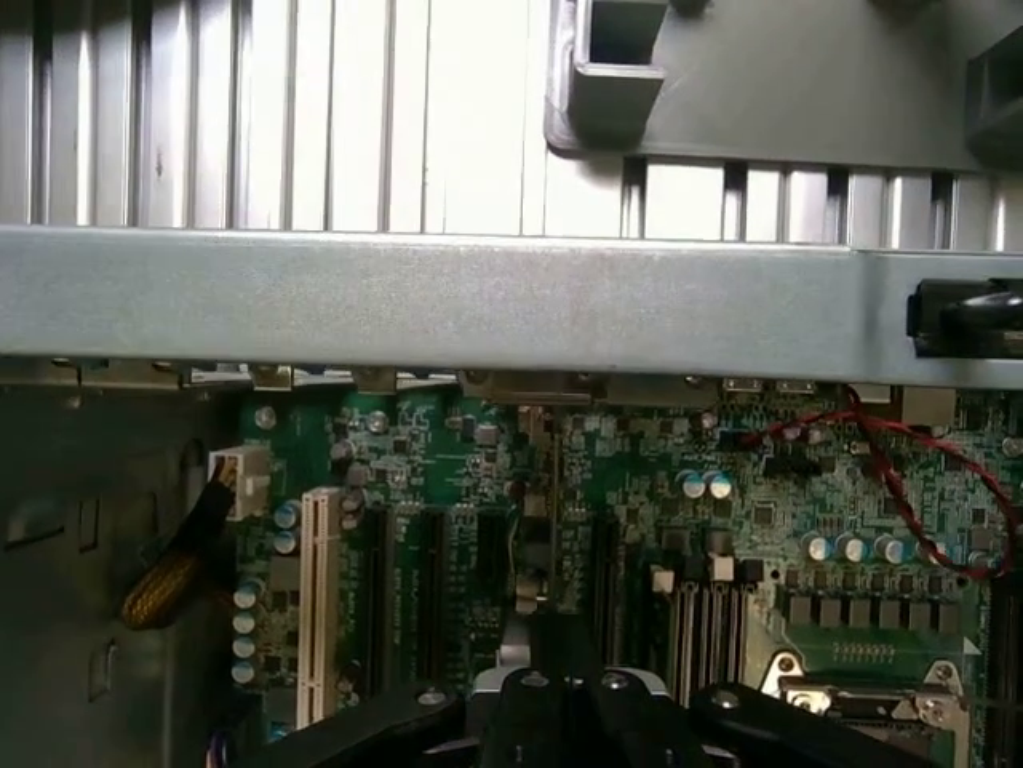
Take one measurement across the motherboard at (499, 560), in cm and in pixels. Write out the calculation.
Physical size ≈ 27.2 cm
Opposite edges: (237, 550), (978, 581)
Size in pixels = √((978 − 237)² + (581 − 550)²) = 742 px
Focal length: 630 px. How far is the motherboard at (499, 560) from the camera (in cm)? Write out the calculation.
Depth = focal length × physical size ÷ size in pixels = 630 × 27.2 ÷ 742 = 23.1 cm
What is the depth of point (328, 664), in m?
0.224
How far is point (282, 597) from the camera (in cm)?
23.4
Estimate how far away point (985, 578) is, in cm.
22.4
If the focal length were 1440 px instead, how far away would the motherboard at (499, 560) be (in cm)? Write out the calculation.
Depth = focal length × physical size ÷ size in pixels = 1440 × 27.2 ÷ 742 = 52.8 cm
